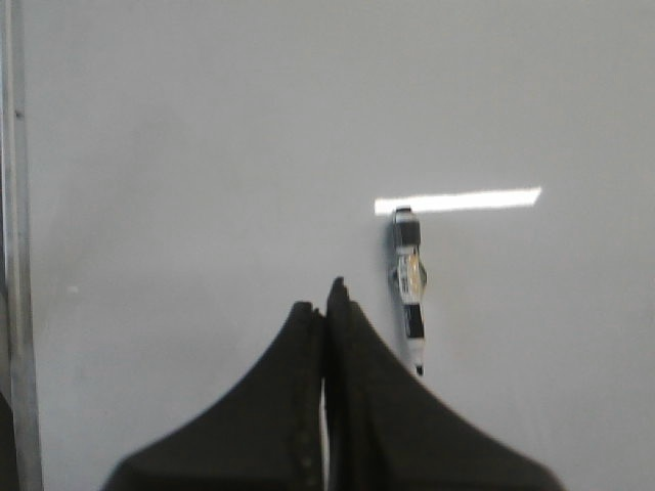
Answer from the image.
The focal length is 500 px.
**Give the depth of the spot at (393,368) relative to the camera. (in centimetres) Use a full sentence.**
Measured from the camera, the spot at (393,368) is 9.1 centimetres away.

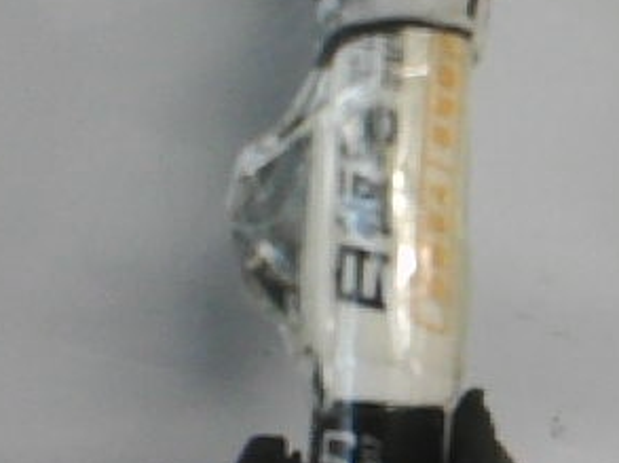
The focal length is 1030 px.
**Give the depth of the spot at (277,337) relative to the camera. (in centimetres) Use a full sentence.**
Measured from the camera, the spot at (277,337) is 17.3 centimetres away.

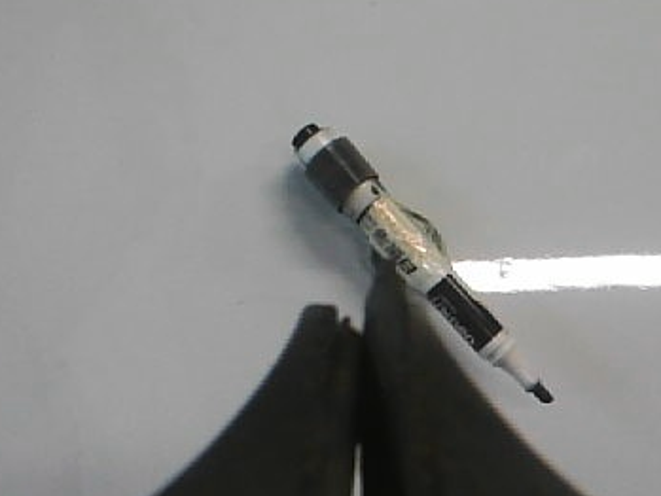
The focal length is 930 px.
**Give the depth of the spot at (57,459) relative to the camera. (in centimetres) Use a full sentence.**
Measured from the camera, the spot at (57,459) is 36.9 centimetres away.

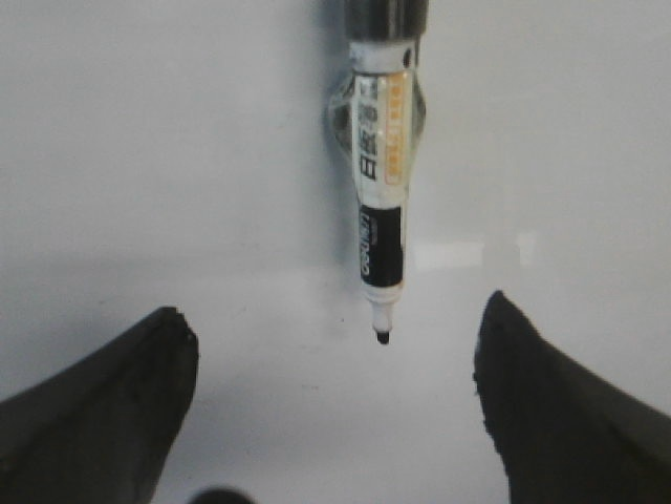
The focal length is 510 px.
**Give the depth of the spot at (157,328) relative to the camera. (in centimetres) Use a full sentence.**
Measured from the camera, the spot at (157,328) is 9.9 centimetres away.

